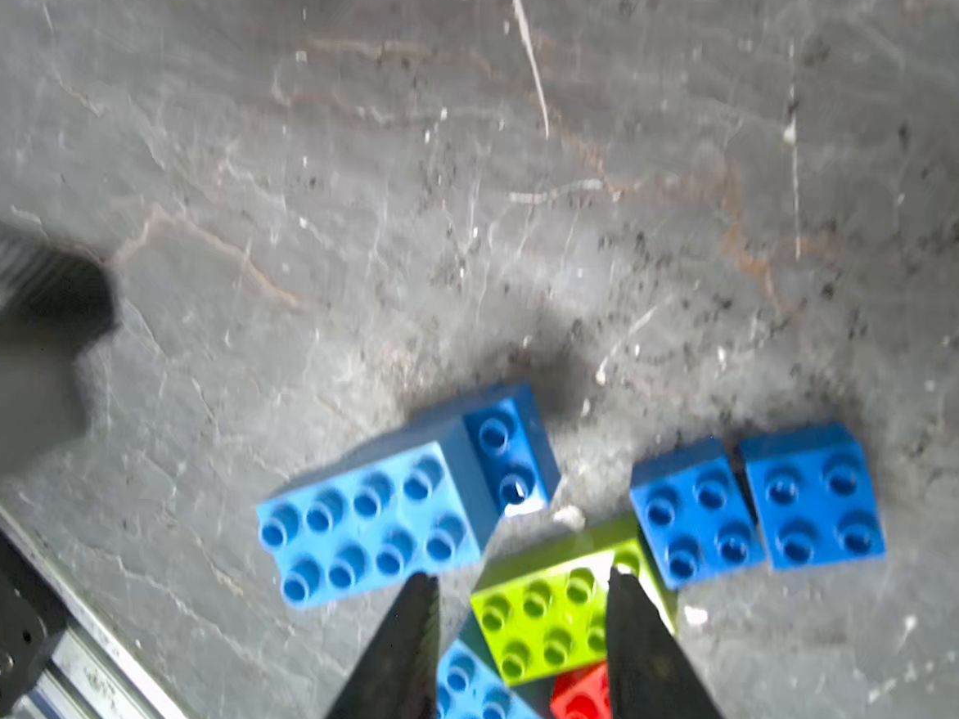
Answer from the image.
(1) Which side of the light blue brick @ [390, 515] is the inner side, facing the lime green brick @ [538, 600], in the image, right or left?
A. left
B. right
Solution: B
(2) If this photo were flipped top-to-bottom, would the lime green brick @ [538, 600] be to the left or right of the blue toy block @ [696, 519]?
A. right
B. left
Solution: B
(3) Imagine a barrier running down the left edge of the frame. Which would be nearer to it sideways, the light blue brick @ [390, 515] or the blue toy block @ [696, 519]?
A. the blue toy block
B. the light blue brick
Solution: B
